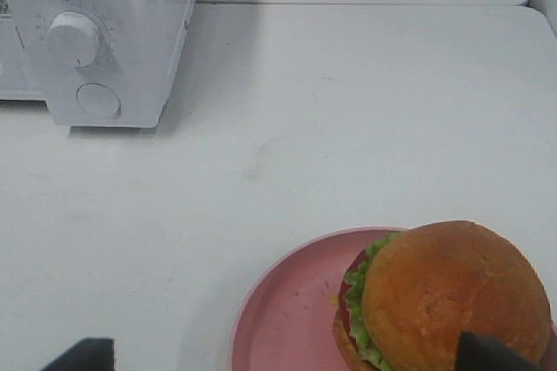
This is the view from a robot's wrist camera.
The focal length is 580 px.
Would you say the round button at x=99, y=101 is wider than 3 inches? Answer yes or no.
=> no
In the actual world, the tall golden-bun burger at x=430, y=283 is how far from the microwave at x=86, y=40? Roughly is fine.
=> 12 inches
